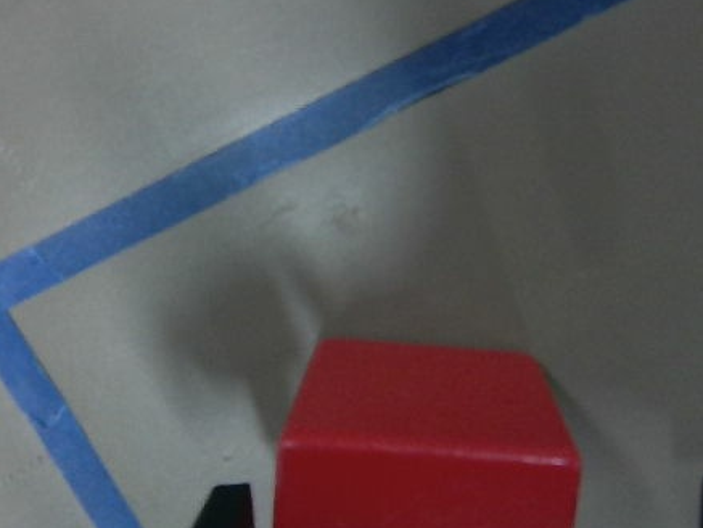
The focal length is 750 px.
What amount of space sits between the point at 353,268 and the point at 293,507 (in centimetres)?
5.5

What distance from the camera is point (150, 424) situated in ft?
0.583

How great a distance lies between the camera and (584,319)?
0.538 ft

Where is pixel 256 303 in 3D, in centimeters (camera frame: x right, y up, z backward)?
(-2.1, -0.9, -16.8)

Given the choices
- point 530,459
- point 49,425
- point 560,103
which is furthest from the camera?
point 49,425

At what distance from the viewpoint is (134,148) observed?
0.162 m

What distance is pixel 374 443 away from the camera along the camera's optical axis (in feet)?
0.414

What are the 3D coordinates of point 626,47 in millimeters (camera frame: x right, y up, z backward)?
(57, 45, -148)

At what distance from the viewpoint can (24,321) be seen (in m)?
0.173

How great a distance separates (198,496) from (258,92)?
0.095m

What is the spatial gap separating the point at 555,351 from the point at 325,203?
0.201 feet

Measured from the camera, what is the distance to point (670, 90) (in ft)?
0.490

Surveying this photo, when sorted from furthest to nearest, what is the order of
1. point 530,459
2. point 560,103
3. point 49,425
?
point 49,425, point 560,103, point 530,459

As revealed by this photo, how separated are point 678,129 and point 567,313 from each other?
0.046 meters

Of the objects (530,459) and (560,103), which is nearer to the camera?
(530,459)

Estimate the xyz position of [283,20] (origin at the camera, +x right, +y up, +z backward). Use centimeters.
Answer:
(-1.4, 5.0, -15.2)

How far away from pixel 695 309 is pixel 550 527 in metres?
0.066

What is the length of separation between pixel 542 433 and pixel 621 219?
53mm

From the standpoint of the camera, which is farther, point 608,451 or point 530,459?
point 608,451

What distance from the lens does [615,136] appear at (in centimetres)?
15.3

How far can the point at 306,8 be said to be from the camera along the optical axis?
15.1 cm

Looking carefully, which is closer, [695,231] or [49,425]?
[695,231]

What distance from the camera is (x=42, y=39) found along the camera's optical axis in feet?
0.516
